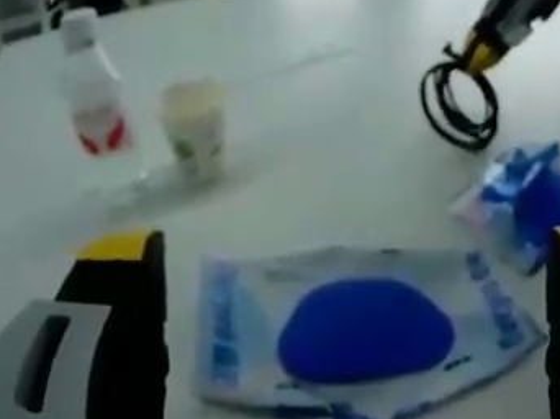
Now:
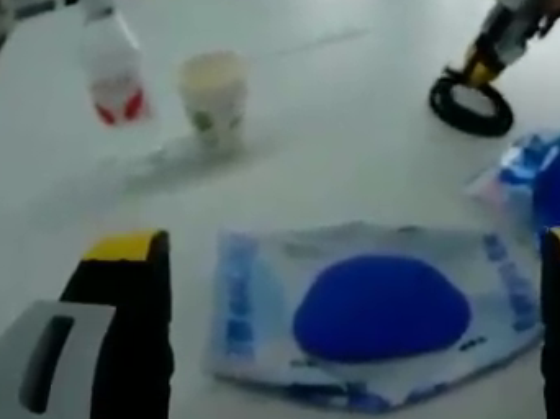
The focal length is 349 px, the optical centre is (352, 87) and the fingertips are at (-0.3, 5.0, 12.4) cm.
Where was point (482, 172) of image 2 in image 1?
[465, 190]
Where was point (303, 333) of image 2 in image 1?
[287, 356]
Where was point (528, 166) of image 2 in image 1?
[510, 182]
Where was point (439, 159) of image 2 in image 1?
[422, 177]
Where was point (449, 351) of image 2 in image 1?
[433, 370]
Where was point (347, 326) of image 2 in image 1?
[331, 348]
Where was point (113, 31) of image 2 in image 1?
[94, 62]
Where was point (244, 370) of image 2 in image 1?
[231, 395]
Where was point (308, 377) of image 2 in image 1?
[293, 399]
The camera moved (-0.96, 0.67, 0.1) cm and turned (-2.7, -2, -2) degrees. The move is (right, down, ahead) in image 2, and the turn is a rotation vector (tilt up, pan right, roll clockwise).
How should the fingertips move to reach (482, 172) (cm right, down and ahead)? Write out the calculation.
Match in image 1: (465, 190)
Lens distortion: small
Without the rotation = (465, 190) rotated by (2.7, 2, 2) degrees = (474, 178)
Disparity in x = 474 - 482 = -8 px, too small to triangulate
Depth by eye ≈ 31.8 cm
Right of the camera ≈ 12.7 cm
Down from the camera ≈ 8.3 cm
Offset = (right, down, depth) - fingertips = (12.7, 8.3, 31.8) - (-0.3, 5.0, 12.4) = (13.0, 3.3, 19.4) cm
Between the fingers? no
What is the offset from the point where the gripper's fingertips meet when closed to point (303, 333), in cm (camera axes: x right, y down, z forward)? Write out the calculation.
Match in image 1: (287, 356)
Lens distortion: too large to triangulate
Depth by eye ≈ 16.6 cm
Right of the camera ≈ -2.9 cm
Down from the camera ≈ 14.4 cm
Offset = (right, down, depth) - fingertips = (-2.9, 14.4, 16.6) - (-0.3, 5.0, 12.4) = (-2.6, 9.4, 4.2) cm
Between the fingers? no
